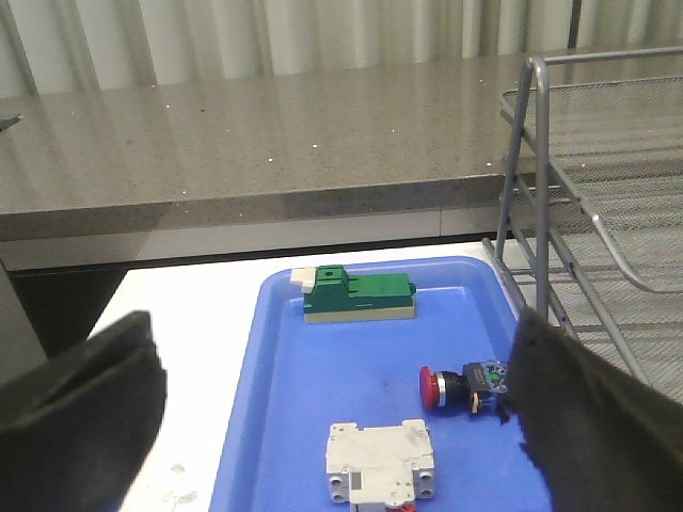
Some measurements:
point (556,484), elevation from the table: 0.276 m.
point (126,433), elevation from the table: 0.292 m.
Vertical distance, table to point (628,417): 0.301 m.
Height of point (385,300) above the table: 0.025 m.
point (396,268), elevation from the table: 0.026 m.
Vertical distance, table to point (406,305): 0.016 m.
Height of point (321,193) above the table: 0.084 m.
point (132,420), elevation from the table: 0.293 m.
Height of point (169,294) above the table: 0.000 m.
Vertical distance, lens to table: 0.361 m.
